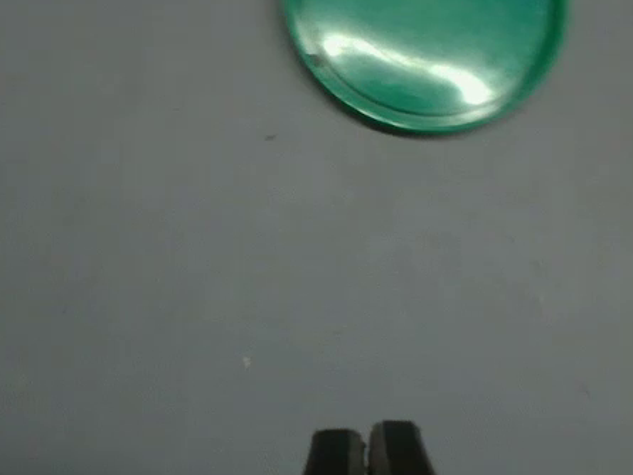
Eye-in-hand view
Please report the distance between the lens and the flat round dark-green plastic lid seen at 426,13. No need to be exact.
0.27m.

Work out how far the point at 447,455 is from the camera's viewpoint. No need to be exact.
0.25m.

What is the distance between the camera and the point at 27,444? No need to be exact.
0.25m.

